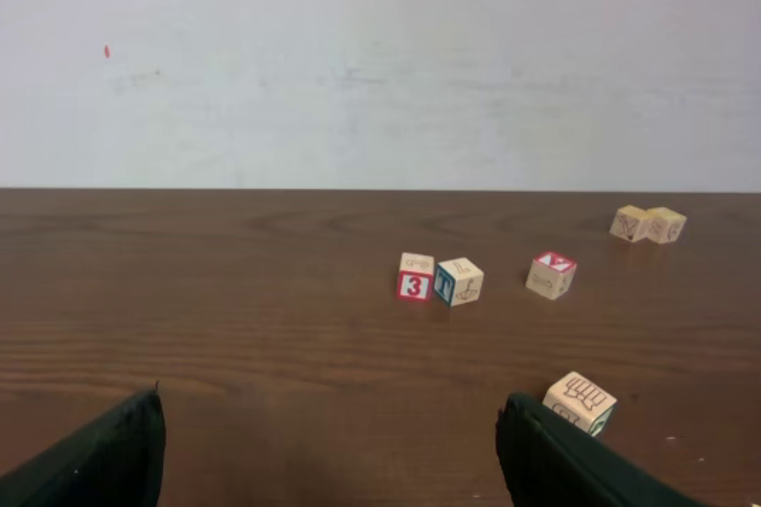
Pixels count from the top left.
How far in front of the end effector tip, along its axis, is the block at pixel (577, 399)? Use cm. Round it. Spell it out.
Fourteen centimetres.
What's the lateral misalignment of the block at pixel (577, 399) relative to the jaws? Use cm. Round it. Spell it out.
Right: fifteen centimetres.
